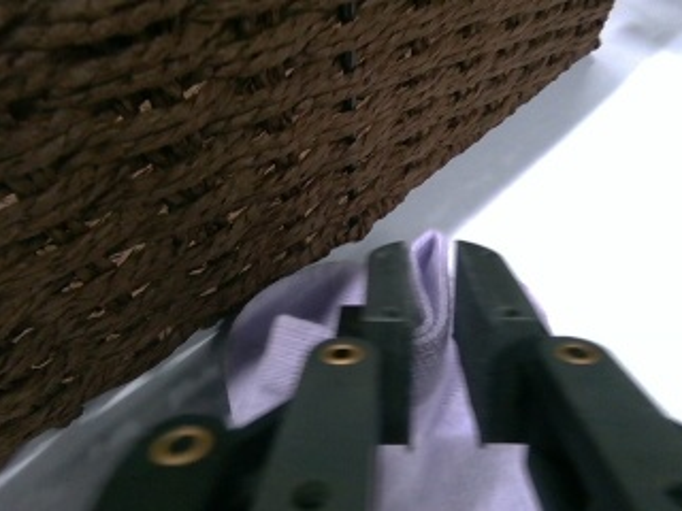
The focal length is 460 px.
<question>What's the distance to pixel <333, 94> from the camera position?</question>
<answer>~11.6 centimetres</answer>
<question>What depth does the camera see pixel <333, 213> at?</question>
<answer>~15.1 centimetres</answer>
<question>How far into the scene is pixel <13, 165>, counting from the camera?</question>
<answer>~7.6 centimetres</answer>
<question>If I drew a straight line from pixel <403, 173> to pixel <325, 388>, how long would it be?</question>
<answer>~11.8 centimetres</answer>
